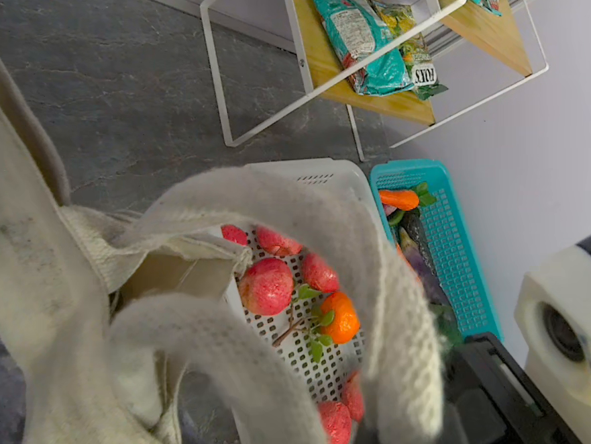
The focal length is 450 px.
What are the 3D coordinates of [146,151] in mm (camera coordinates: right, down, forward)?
(-159, -77, 555)

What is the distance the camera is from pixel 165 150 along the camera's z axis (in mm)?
572

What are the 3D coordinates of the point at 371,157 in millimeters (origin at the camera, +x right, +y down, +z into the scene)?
(151, -116, 846)

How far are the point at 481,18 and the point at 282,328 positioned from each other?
1.418 ft

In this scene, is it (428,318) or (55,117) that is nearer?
(428,318)

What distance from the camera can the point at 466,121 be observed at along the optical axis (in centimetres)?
83.2

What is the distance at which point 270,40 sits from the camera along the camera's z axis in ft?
2.442

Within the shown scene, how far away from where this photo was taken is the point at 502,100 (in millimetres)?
776

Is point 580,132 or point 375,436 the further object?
point 580,132

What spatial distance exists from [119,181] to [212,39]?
0.820ft

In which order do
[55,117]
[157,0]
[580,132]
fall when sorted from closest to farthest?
[55,117], [157,0], [580,132]

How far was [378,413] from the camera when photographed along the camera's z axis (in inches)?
3.05

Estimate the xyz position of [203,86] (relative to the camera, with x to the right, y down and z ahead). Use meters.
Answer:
(-0.114, -0.171, 0.633)

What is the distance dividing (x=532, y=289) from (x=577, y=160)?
0.705 meters

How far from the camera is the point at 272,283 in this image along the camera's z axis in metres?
0.536

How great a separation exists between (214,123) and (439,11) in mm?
334

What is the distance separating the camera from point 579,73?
673mm

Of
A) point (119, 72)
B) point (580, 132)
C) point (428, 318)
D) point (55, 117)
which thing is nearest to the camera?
point (428, 318)

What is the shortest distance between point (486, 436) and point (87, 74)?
52.0 cm

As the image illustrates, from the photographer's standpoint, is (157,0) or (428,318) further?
(157,0)

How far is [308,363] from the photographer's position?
61.4 centimetres

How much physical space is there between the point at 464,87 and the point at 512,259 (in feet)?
1.084

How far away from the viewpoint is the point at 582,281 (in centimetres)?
11.9
